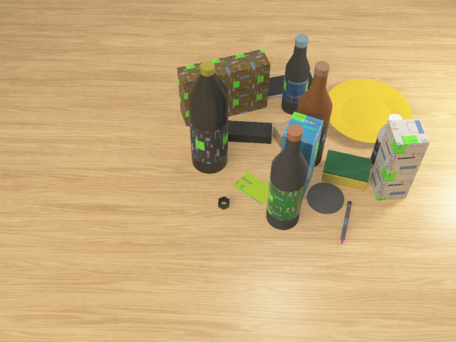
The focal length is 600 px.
Estimate the real-world distance between the coaster at pixel (x=325, y=198) and the plate at pixel (x=365, y=107).
(a) 0.16 m (b) 0.32 m
Answer: b
Estimate the real-world distance between the spot at pixel (x=304, y=183) and the pen at pixel (x=345, y=221).
(a) 0.18 m (b) 0.10 m
Answer: a
Estimate the real-world distance between the spot at pixel (x=432, y=110) and the card at pixel (x=253, y=187).
(a) 0.27 m (b) 0.54 m
Answer: b
Estimate the real-world distance between the spot at pixel (x=389, y=199) and the spot at pixel (x=267, y=80).
(a) 0.06 m (b) 0.41 m (c) 0.11 m (d) 0.22 m
Answer: b
Estimate the real-world distance between the spot at pixel (x=73, y=286) and the spot at pixel (x=125, y=177).
(a) 0.30 m (b) 0.49 m (c) 0.18 m
Answer: a
What's the z-distance of the card at pixel (x=253, y=187) from the camera?
(a) 1.43 m (b) 2.05 m
Answer: a
